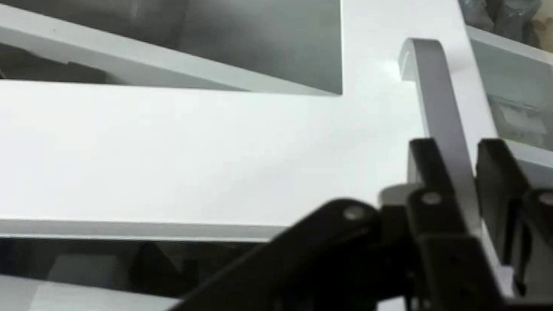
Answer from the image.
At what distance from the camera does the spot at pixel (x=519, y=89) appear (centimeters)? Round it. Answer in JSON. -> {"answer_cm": 76}
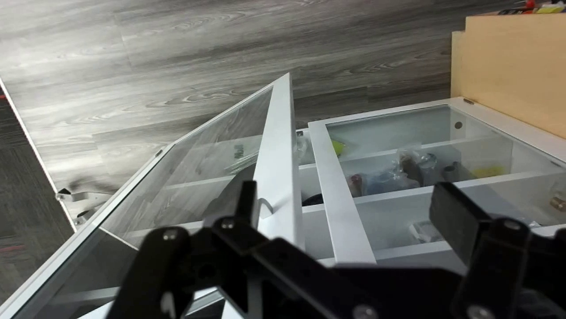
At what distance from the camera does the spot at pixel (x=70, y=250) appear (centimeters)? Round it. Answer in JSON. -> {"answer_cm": 75}
